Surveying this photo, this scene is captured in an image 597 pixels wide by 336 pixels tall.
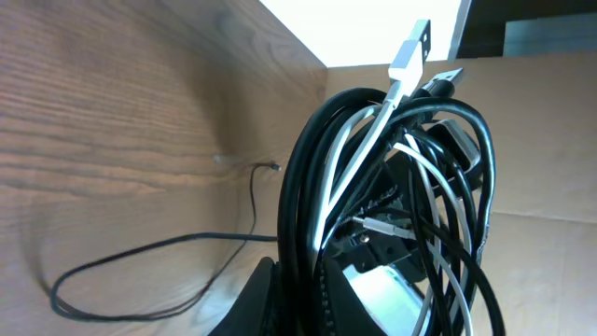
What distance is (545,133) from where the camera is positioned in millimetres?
749

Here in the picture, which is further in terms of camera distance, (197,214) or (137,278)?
(197,214)

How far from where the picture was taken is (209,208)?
49.0 centimetres

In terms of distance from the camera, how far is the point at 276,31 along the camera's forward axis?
0.655 meters

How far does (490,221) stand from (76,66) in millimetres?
915

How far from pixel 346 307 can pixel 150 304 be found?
1.369ft

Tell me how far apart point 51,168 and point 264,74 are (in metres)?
0.425

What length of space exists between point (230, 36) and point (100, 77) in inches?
9.97

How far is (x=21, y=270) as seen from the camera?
260 mm

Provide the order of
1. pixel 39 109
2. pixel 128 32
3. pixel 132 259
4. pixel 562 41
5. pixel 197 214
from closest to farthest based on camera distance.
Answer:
pixel 39 109, pixel 128 32, pixel 132 259, pixel 197 214, pixel 562 41

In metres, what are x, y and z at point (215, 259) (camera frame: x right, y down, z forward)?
(-0.145, 0.156, 0.516)

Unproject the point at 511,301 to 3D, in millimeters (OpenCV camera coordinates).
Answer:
(548, 345, 780)

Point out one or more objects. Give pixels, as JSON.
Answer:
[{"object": "white plug", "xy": [410, 51]}]

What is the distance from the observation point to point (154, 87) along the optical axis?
0.373 m

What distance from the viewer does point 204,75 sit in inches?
18.01

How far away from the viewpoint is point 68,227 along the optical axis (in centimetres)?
29.3

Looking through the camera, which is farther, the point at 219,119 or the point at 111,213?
the point at 219,119

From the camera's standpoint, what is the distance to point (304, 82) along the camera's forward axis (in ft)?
2.696
